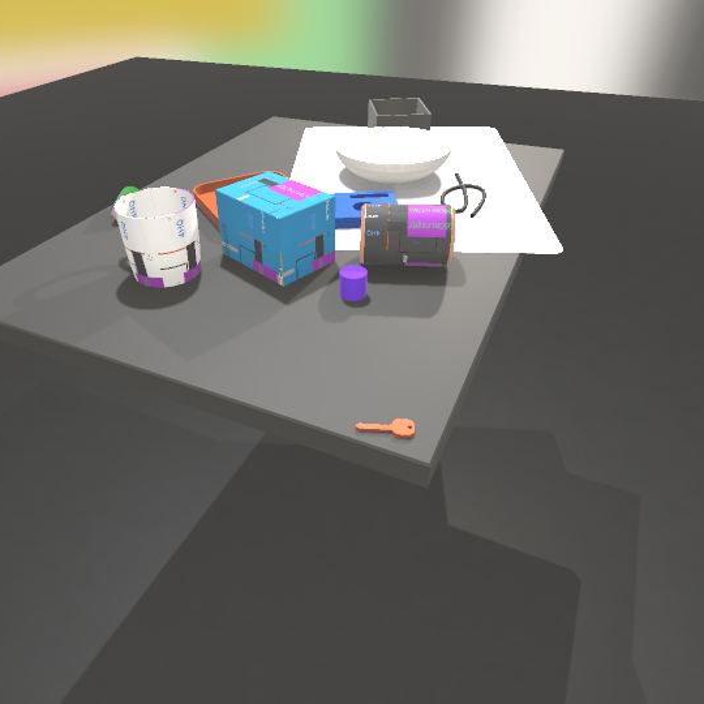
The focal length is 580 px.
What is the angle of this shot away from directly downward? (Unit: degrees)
roughly 53°

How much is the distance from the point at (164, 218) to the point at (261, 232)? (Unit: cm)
roughly 11 cm

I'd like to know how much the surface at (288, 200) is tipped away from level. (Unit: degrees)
roughly 0°

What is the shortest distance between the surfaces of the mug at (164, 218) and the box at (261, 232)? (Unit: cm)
roughly 3 cm

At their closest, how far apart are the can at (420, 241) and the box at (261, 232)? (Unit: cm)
roughly 3 cm

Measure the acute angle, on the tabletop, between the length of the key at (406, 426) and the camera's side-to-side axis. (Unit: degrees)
roughly 1°

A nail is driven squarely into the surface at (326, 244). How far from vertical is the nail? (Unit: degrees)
roughly 90°

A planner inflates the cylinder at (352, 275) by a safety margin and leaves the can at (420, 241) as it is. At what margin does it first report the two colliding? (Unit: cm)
roughly 3 cm

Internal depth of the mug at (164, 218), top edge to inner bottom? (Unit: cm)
roughly 8 cm

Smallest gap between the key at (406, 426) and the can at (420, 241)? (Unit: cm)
roughly 26 cm

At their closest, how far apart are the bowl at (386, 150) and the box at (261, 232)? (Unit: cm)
roughly 19 cm

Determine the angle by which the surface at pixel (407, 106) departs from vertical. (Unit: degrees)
roughly 1°

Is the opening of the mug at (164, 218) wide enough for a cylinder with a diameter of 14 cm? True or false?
false

